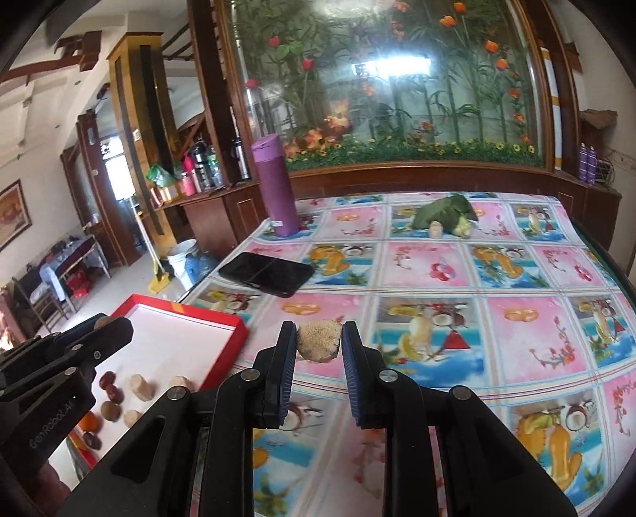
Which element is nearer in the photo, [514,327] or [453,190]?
[514,327]

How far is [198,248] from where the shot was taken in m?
1.793

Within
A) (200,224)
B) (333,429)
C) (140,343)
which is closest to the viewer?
(333,429)

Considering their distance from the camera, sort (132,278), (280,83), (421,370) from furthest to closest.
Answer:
(132,278) → (280,83) → (421,370)

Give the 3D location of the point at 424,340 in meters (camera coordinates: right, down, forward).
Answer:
(0.115, 0.080, 0.234)

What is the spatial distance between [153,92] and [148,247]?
150.9cm

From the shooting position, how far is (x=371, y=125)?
45.26 inches

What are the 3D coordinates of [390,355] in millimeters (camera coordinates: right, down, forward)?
(76, 91, 230)

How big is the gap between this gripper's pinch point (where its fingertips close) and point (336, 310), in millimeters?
177

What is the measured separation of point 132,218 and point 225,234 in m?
2.735

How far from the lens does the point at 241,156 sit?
147.1 centimetres

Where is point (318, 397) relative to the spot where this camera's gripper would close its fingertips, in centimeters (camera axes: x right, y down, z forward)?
(0.2, 8.7, 7.5)

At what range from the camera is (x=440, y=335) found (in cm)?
23.3

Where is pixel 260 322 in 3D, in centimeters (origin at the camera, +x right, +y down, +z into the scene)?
(-7.3, 7.5, 31.2)

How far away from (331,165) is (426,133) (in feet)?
1.871

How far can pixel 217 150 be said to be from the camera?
4.581ft

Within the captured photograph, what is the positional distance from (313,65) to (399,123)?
58.4 cm

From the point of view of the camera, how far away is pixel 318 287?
0.352 metres

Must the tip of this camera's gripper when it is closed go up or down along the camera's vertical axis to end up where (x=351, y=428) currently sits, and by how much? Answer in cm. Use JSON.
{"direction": "down", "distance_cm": 10.1}

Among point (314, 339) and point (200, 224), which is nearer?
point (314, 339)

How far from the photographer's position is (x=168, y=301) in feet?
1.047

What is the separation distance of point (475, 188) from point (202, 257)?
1720mm

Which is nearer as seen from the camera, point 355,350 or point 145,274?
point 355,350

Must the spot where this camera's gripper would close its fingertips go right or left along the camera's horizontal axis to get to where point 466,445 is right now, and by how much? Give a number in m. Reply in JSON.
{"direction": "right", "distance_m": 0.039}

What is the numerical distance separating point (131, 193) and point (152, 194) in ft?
1.590

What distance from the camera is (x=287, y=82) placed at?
1122mm

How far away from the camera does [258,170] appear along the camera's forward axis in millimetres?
472
